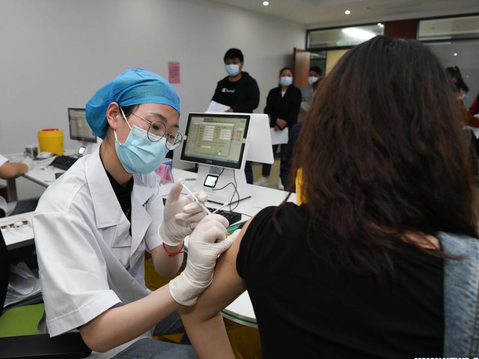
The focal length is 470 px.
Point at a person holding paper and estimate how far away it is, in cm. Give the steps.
Location: (236, 93)
Edges: (231, 48), (249, 183)
Size in the image = sqrt((249 - 231)**2 + (183 - 48)**2) = 136 px
Actual size ~ 108.2 cm
Depth = focal length * actual size / size in the image = 470 * 108.2 / 136 = 373.9 cm
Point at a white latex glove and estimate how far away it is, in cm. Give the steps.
Location: (202, 259)
Edges: (179, 303), (222, 216)
Size in the image = sqrt((222 - 179)**2 + (303 - 216)**2) = 97 px
Actual size ~ 19.7 cm
Depth = focal length * actual size / size in the image = 470 * 19.7 / 97 = 95.5 cm
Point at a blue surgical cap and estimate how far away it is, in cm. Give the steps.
Location: (129, 96)
Edges: (85, 111), (168, 82)
Size in the image = sqrt((168 - 85)**2 + (111 - 82)**2) = 88 px
Actual size ~ 21.8 cm
Depth = focal length * actual size / size in the image = 470 * 21.8 / 88 = 116.4 cm
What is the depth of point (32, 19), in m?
3.26
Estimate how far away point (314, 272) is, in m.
0.76
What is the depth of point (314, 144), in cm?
80.7
